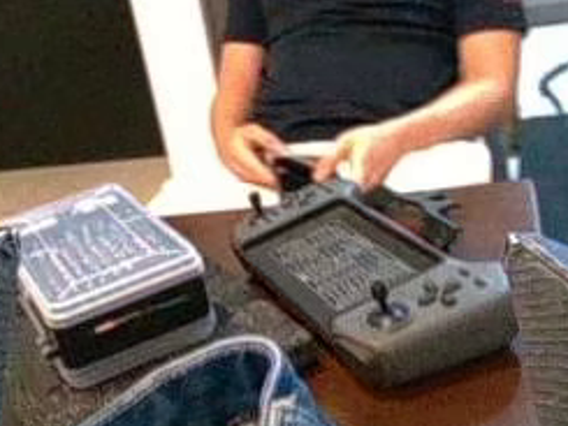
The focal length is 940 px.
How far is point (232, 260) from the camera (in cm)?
61.0
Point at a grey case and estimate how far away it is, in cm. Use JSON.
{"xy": [114, 272], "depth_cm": 49.8}
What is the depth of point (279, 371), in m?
0.274
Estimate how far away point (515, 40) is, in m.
1.194
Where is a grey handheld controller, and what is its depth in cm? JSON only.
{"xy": [374, 276], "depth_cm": 49.3}
